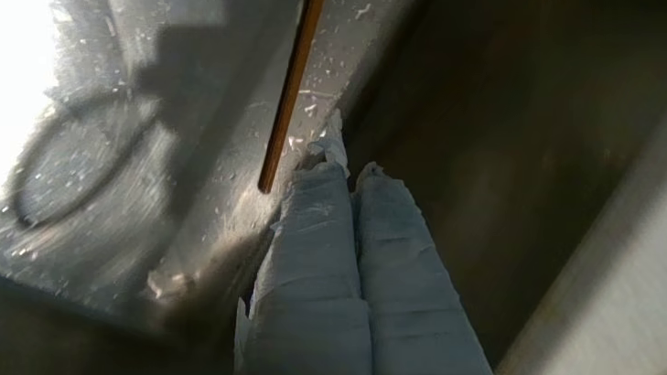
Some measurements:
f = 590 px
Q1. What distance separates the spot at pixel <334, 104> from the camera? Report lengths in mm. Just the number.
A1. 377

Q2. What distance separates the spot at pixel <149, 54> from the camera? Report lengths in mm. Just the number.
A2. 329

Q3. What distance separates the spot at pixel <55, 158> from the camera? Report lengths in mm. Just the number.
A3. 325

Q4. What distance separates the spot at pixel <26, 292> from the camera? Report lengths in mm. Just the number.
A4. 335

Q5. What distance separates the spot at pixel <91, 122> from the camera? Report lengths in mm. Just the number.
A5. 327

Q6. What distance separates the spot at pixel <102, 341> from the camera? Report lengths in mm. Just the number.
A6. 353

